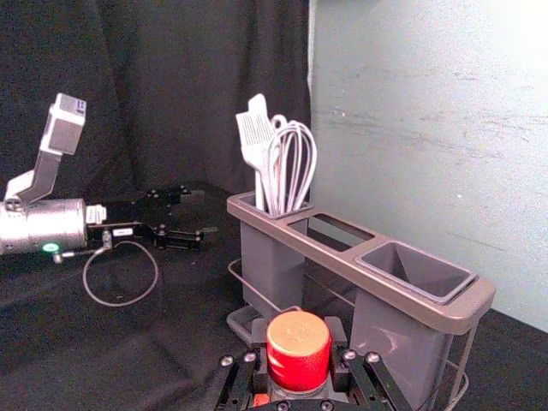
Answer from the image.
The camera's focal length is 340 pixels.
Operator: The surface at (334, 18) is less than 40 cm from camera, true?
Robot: Nope
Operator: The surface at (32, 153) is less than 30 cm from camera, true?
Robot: Nope
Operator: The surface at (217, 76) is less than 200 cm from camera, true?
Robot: Yep
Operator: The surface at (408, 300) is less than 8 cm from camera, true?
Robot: Nope
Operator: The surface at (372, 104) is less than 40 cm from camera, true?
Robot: Nope
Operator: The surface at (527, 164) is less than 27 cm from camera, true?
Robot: Nope
